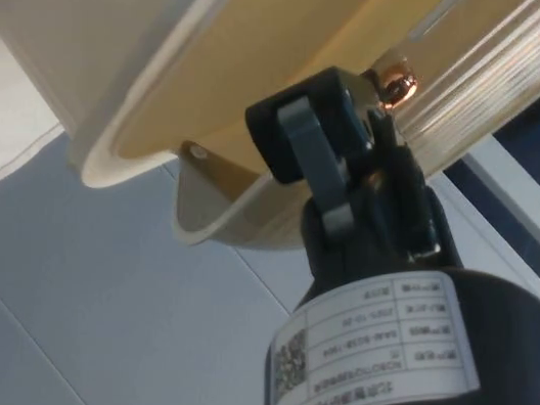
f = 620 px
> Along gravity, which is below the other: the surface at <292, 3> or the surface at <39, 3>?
It's the surface at <39, 3>.
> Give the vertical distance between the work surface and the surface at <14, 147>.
It's 0.0 centimetres up.
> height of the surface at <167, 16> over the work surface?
Its height is 13.9 centimetres.
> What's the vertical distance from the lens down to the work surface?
It's 25.5 centimetres up.
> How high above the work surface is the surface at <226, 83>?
Its height is 11.2 centimetres.
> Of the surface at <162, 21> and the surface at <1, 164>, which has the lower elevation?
It's the surface at <1, 164>.
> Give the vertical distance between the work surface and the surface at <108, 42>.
Its height is 12.0 centimetres.
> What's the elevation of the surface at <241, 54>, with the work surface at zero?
It's 10.3 centimetres up.
